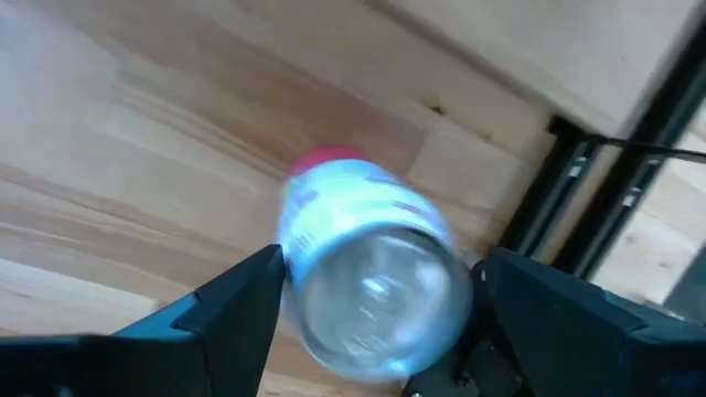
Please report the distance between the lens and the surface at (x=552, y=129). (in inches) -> About 9.8in from the camera.
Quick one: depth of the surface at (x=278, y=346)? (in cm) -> It's 25.7cm away.
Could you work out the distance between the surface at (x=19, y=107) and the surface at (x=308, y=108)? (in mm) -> Roughly 148mm.
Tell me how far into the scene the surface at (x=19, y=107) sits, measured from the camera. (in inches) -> 7.2in from the camera.
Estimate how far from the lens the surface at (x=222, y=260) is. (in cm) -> That's 23.0cm.
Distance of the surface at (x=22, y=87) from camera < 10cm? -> No
